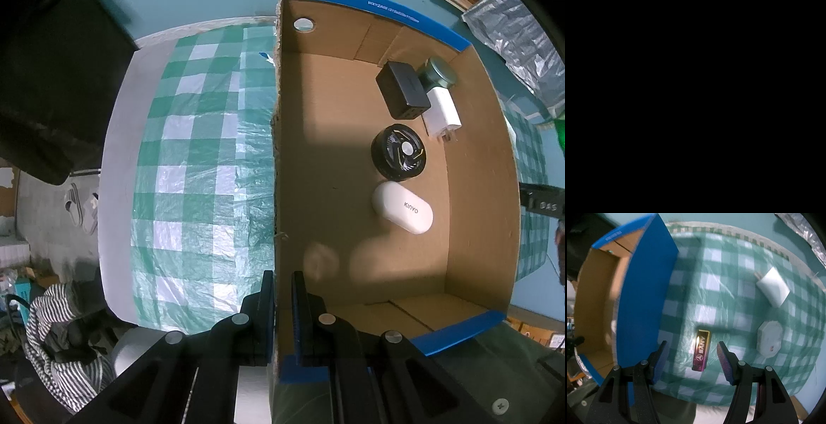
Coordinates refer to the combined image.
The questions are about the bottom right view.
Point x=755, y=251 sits 0.15 m from the camera.
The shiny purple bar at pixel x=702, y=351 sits 0.17 m from the camera.
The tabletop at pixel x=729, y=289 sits 0.17 m from the camera.
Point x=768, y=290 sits 0.13 m from the camera.
